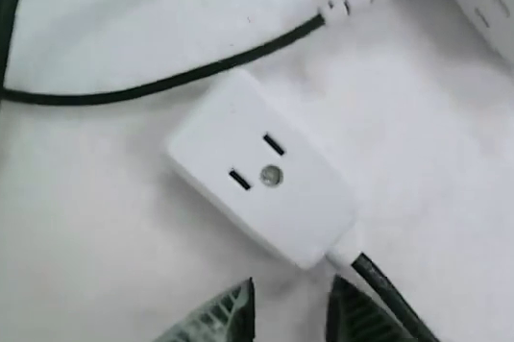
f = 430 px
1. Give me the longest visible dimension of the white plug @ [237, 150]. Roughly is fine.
I'd say 5 cm.
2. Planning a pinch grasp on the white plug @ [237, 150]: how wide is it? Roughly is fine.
About 3 cm across.
